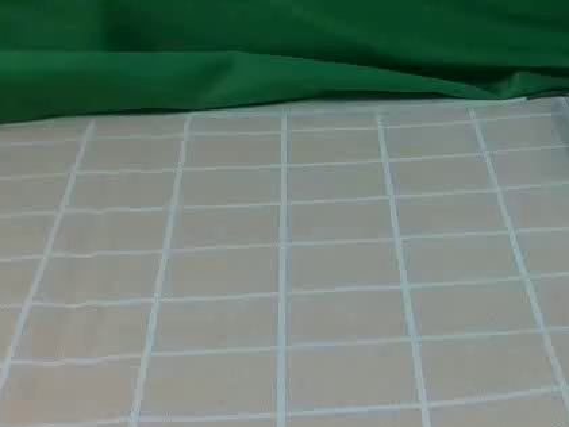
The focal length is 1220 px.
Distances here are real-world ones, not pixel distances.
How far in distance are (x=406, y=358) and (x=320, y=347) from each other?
0.031 meters

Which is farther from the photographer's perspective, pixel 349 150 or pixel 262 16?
pixel 262 16

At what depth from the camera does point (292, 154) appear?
578mm

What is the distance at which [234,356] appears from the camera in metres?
0.429

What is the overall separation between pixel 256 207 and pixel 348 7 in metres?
0.144

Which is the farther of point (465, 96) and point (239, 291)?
point (465, 96)

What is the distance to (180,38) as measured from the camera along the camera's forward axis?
0.634 metres

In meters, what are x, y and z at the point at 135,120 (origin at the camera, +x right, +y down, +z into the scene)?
(-0.072, -0.045, 0.623)

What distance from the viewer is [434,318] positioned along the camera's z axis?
442 mm

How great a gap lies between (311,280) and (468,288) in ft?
0.200

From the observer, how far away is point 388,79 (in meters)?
0.630

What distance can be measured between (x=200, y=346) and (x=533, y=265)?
13.4cm

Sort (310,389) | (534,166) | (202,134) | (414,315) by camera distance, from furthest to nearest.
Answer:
1. (202,134)
2. (534,166)
3. (414,315)
4. (310,389)

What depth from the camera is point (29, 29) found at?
0.635 metres

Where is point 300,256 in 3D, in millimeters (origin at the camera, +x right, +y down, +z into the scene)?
(6, 17, 490)

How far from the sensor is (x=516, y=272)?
468 millimetres

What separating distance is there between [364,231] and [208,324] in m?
0.089

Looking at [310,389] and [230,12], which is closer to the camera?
[310,389]

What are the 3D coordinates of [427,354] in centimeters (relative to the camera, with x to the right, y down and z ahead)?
(5.0, 4.9, 42.2)

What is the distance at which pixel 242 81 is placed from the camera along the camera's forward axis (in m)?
0.626

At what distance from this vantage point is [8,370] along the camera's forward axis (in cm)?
43.0

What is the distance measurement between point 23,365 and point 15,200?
5.22 inches

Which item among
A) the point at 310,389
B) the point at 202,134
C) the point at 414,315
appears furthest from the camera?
the point at 202,134
